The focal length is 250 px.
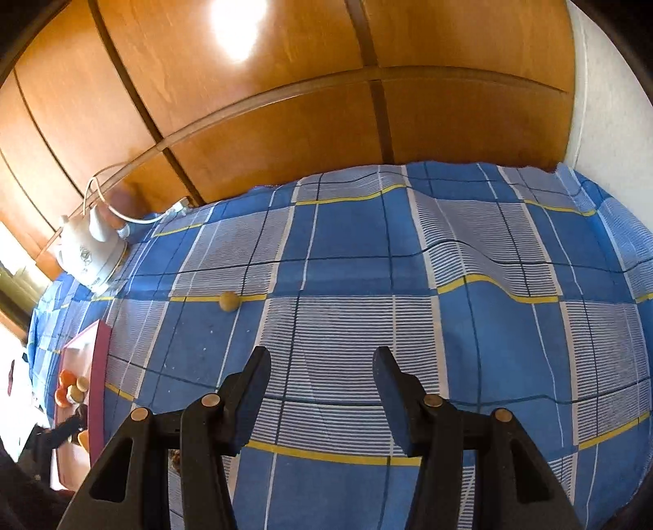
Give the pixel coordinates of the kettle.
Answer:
(87,256)

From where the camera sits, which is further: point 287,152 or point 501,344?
point 287,152

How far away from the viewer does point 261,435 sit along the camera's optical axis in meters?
0.187

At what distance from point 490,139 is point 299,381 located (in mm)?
456

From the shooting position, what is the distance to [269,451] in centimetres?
17.7

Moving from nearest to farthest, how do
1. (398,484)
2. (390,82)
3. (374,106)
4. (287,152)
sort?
1. (398,484)
2. (390,82)
3. (374,106)
4. (287,152)

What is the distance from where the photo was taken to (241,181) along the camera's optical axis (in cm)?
42.8

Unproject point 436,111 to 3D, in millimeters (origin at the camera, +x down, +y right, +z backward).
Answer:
(-264, 176, -283)

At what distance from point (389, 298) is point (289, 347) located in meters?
0.106

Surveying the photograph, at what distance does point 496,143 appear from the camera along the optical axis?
29.8cm

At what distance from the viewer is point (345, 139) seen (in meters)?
0.350

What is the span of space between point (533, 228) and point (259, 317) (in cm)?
35.2

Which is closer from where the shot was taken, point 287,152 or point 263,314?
point 263,314

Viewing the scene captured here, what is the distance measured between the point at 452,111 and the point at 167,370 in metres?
0.536

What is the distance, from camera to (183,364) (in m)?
0.251

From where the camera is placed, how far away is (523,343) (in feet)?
0.529

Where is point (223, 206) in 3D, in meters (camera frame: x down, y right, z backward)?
(-0.141, -0.175, -0.412)

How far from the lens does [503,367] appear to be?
15.8 centimetres
